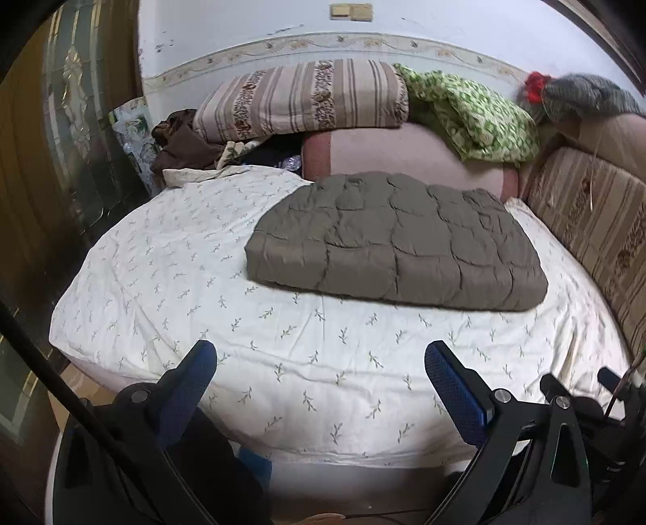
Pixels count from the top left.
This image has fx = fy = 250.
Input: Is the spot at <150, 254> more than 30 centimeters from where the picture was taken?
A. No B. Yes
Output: B
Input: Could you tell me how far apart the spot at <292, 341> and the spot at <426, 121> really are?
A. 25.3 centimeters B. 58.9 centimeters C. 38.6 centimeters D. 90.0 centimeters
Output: D
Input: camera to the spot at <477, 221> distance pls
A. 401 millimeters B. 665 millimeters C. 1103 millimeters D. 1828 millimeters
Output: A
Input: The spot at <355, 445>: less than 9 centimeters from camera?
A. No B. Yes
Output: A
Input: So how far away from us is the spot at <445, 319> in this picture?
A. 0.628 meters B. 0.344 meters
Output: B
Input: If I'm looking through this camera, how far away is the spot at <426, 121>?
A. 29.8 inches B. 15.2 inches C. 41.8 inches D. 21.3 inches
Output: A
